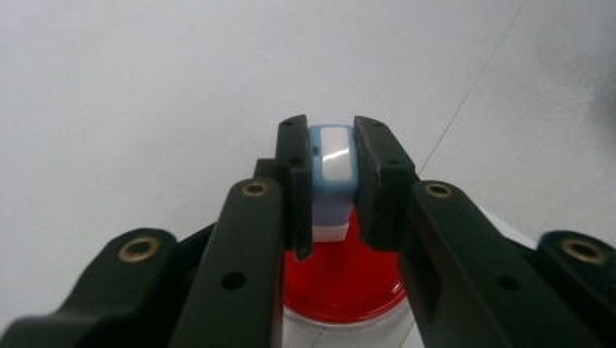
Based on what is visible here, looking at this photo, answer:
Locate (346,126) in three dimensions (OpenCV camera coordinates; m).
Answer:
(0.014, -0.016, 0.108)

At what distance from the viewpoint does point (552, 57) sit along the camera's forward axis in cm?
20.8

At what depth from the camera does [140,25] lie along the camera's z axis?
0.213 meters

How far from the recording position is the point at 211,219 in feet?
0.478

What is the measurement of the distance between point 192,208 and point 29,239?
7.1cm

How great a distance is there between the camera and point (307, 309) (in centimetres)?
11.5

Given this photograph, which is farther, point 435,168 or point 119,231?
point 435,168

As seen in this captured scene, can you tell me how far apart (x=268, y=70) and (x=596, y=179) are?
0.190 meters

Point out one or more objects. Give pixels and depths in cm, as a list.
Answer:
- small blue-and-white stamp [331,174]: 9.8 cm

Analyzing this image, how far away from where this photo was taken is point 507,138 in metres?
0.174

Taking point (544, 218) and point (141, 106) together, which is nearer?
point (544, 218)

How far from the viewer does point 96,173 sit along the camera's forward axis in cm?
15.6

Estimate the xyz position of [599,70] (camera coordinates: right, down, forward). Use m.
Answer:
(0.190, -0.067, 0.203)

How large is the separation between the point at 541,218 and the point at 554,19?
0.169 meters

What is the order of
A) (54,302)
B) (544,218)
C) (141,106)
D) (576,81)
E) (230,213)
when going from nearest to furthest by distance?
(230,213) → (54,302) → (544,218) → (141,106) → (576,81)

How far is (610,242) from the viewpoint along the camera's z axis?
146 mm

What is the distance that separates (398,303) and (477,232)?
6.6 centimetres

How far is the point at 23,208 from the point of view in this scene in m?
0.145
